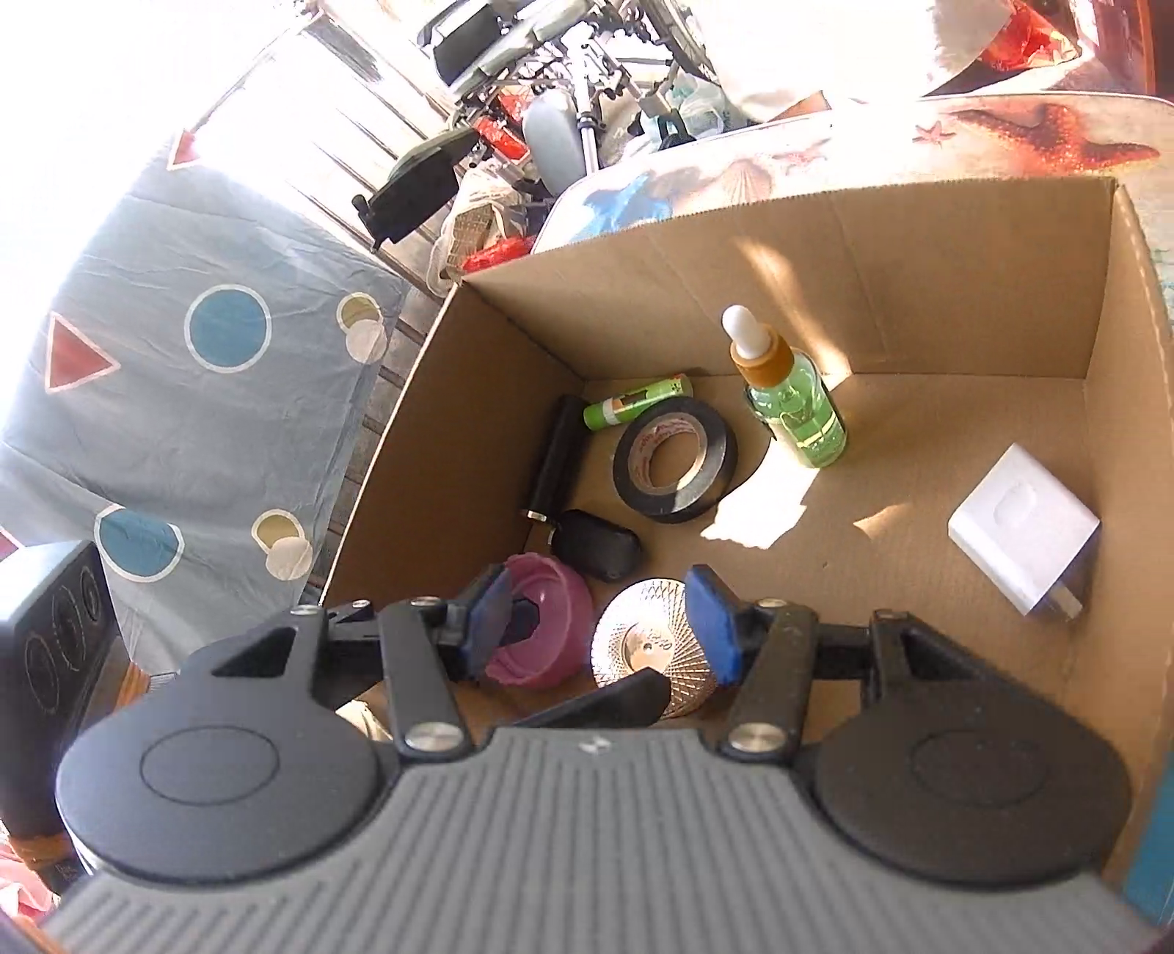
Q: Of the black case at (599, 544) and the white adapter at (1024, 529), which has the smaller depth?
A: white adapter
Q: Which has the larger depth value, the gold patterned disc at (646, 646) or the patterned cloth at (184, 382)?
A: patterned cloth
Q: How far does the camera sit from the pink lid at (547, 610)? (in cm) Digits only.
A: 28.0
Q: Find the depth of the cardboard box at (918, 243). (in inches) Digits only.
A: 6.4
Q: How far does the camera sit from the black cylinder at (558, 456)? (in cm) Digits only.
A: 33.3
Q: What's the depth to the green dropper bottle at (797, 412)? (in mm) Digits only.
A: 210
